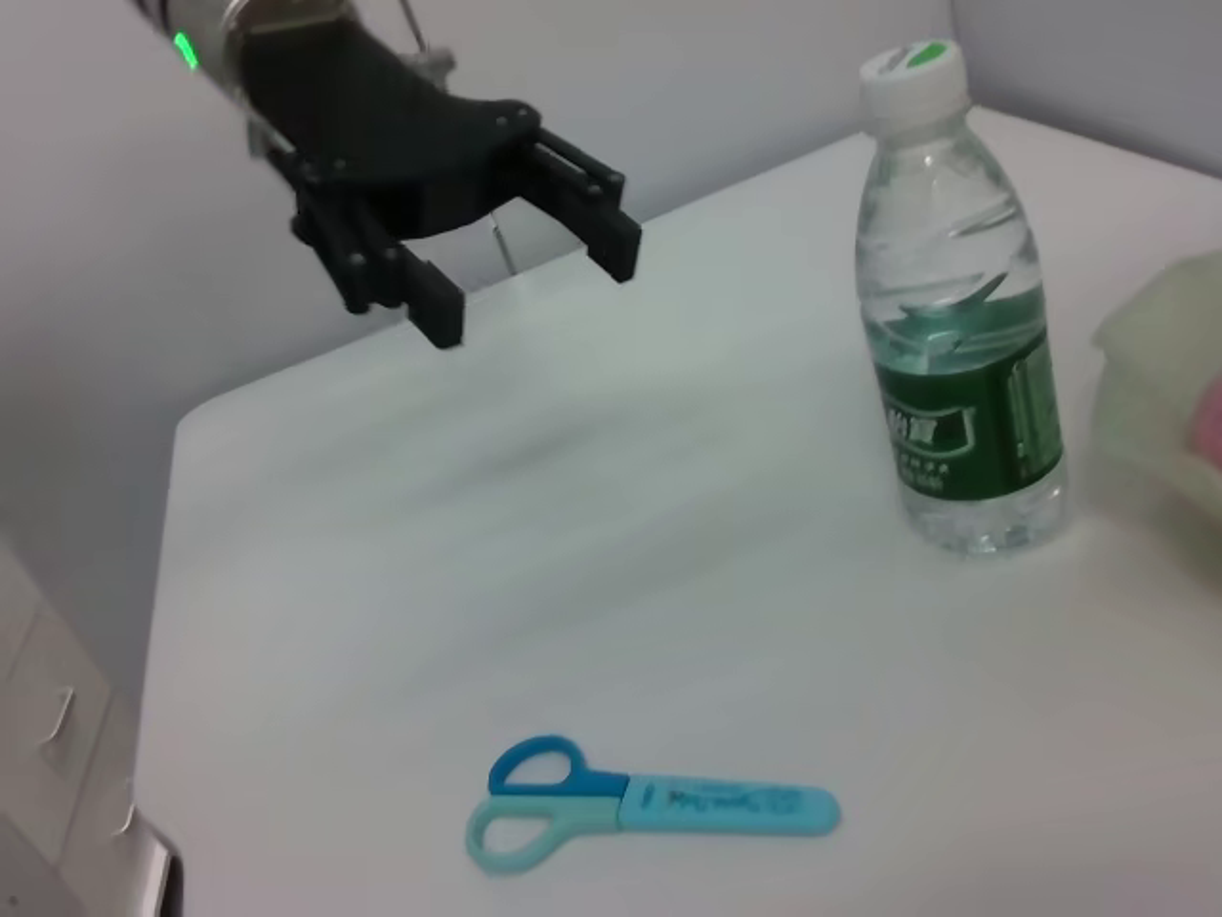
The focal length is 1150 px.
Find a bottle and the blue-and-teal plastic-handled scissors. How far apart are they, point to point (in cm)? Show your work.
Bottle: at (948, 258), depth ≈ 36.3 cm
Blue-and-teal plastic-handled scissors: at (592, 801), depth ≈ 37.1 cm
Difference across the image ≈ 20.5 cm
Depth difference = 37.1 - 36.3 = 0.8 cm
Distance = √(difference across the image² + depth difference²) = √(20.5² + 0.8²) = 20.5 cm
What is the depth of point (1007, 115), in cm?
77.8
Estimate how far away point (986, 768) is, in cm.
34.4
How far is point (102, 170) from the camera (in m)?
0.728
